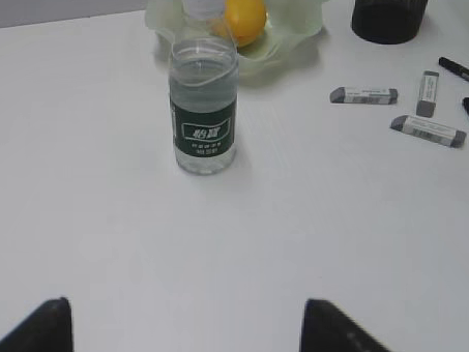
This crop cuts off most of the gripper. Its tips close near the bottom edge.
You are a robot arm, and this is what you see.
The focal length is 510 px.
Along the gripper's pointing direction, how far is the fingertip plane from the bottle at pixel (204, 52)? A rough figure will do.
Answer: About 12 inches
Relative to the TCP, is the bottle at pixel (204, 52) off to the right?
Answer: Yes
